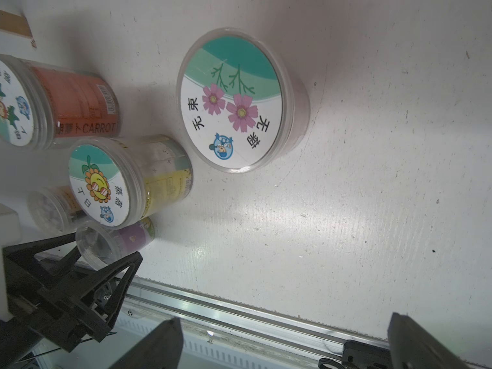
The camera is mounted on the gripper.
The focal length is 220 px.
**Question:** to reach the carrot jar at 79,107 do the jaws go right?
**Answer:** No

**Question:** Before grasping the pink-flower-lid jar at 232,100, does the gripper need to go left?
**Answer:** Yes

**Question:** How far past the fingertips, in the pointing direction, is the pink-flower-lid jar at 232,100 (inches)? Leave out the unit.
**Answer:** 3.6

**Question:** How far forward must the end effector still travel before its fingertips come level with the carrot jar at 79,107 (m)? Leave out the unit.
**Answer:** 0.185

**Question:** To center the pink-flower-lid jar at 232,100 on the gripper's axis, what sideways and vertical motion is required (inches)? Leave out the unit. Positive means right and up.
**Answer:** (-1.0, 3.2)

